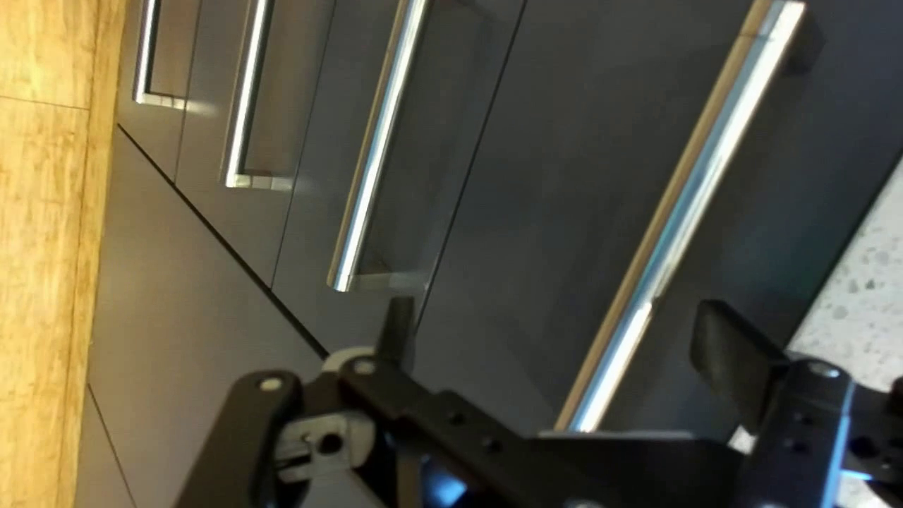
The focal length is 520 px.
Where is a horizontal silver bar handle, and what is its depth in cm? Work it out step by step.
Position in the image: (772, 22)
Edge pixels: (658, 205), (698, 225)
Span in the image = sqrt((698 - 658)^2 + (225 - 205)^2) = 45 px
Real span: about 1.3 cm
Distance = focal length * real span / span in the image = 520 * 1.3 / 45 = 15.0 cm
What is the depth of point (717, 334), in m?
0.145
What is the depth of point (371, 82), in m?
0.316
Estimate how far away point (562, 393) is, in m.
0.227
